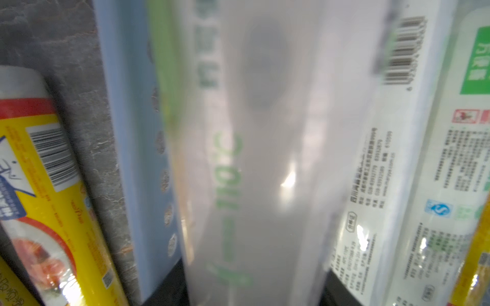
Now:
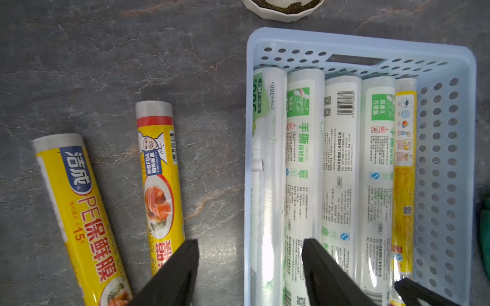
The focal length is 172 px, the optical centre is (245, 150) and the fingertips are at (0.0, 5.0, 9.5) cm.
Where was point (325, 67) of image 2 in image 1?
out of view
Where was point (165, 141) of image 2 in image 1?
[18, 154]
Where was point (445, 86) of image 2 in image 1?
out of view
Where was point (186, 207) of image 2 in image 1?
[117, 239]
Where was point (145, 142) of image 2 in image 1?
out of view
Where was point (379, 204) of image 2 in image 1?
[435, 257]
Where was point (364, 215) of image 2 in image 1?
[401, 271]
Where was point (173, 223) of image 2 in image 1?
[82, 282]
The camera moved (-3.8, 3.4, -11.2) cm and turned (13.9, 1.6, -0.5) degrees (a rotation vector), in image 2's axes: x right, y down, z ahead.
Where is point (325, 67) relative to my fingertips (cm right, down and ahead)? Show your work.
Same point in image 1: out of view, so can't triangulate
Depth by eye ~ 20.3 cm
Right of the camera ~ 9.4 cm
Down from the camera ~ -9.2 cm
Offset = (right, down, depth) - fingertips = (9.4, -9.2, 20.3) - (0.0, 5.0, 9.5) = (9.4, -14.2, 10.8) cm
Would the fingertips close on that exact spot? no
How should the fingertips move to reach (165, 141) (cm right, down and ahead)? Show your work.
Same point in image 1: (18, 154)
Lens distortion: small
Corrected for the turn = (18, 154) rotated by (-13.9, -1.6, 0.5) degrees = (-4, 196)
Parallax in x = -4 - 165 = -169 px
Pixels from centre = -4 - 245 = -249 px
Depth = (focal length * move right - pixels from centre * move ahead) / parallax = (172 * (-3.8) - (-249) * (-11.2)) / (-169) = (-653.6 - 2788.8) / (-169) = -3442.4 / (-169) = 20.4 cm
Right of the camera = (x - centre x) * depth / focal length = (165 - 245) * 20.4 / 172 = -9.5 cm
Down from the camera = (y - centre y) * depth / focal length = (141 - 150) * 20.4 / 172 = -1.1 cm
Offset = (right, down, depth) - fingertips = (-9.5, -1.1, 20.4) - (0.0, 5.0, 9.5) = (-9.5, -6.1, 10.9) cm
Would the fingertips close on that exact spot? no
